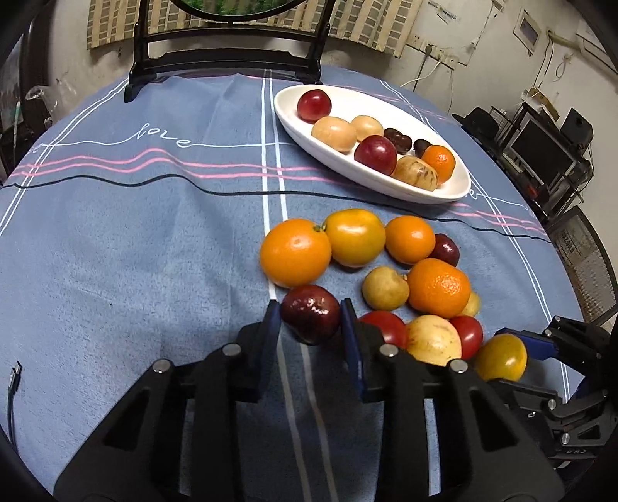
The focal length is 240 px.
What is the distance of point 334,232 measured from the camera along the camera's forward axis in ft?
0.445

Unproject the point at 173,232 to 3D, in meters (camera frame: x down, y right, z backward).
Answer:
(-0.008, -0.086, -0.133)

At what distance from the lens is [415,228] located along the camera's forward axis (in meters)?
0.153

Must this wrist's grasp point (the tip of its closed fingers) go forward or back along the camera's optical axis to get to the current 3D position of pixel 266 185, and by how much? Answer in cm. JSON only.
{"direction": "forward", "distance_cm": 5.0}

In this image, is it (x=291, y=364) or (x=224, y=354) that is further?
(x=291, y=364)

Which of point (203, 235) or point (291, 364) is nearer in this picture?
point (291, 364)

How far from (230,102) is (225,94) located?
3.5 centimetres

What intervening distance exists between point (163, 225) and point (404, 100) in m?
0.532

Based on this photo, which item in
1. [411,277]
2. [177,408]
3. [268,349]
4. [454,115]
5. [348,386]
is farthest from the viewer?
[454,115]

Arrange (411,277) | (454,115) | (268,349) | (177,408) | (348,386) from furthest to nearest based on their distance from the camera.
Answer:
(454,115)
(411,277)
(348,386)
(268,349)
(177,408)

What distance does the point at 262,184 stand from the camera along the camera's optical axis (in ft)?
0.591

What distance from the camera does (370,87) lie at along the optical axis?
0.440m

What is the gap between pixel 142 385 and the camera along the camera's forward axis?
2.02 inches

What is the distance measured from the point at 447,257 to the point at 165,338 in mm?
192

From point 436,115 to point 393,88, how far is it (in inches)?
5.28

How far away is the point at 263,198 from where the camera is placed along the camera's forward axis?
17.3cm

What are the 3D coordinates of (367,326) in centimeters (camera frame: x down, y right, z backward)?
(3.4, 2.5, -9.4)

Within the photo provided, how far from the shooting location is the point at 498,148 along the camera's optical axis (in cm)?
87.9

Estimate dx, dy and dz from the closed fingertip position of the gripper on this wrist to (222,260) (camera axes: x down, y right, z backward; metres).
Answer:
(-0.025, -0.050, -0.002)

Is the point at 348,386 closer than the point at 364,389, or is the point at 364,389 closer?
the point at 364,389

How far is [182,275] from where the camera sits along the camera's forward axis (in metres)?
0.119

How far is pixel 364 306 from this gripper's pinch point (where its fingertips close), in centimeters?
3.6

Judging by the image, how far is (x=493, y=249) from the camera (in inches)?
8.20

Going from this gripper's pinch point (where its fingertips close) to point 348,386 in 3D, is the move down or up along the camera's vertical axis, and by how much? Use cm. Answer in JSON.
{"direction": "down", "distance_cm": 3.9}

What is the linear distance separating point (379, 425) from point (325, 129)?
0.235 meters

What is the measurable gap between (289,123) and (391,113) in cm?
22.6

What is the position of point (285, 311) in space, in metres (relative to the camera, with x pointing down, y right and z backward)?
(0.032, -0.011, -0.112)
